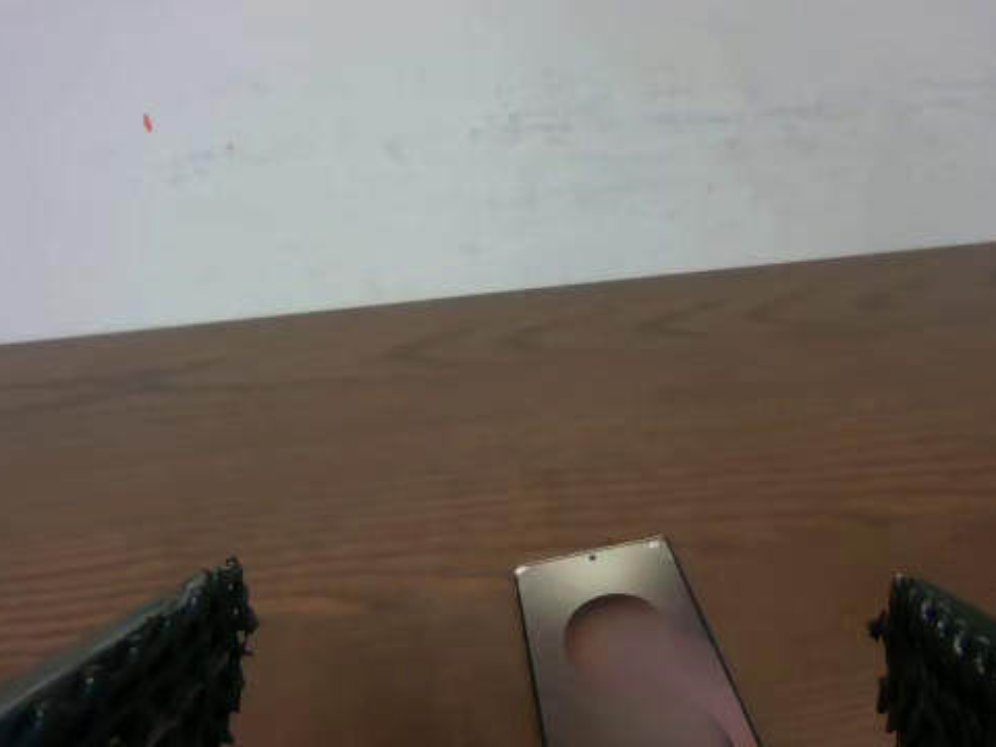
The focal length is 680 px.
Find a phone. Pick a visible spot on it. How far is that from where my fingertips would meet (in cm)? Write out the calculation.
Where the fingertips would meet: pixel (572, 613), depth ≈ 9.5 cm
Phone: pixel (631, 681), depth ≈ 27.4 cm
Forward = object depth − fingertip depth = 27.4 − 9.5 = 17.9 cm
Right of the fingertips ≈ 2.2 cm
Down from the fingertips ≈ 9.1 cm
Distance = √(forward² + right² + down²) = √(17.9² + 2.2² + 9.1²) = 20.2 cm
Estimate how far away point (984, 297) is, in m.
0.58
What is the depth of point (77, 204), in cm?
52.4
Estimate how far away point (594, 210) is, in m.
0.61
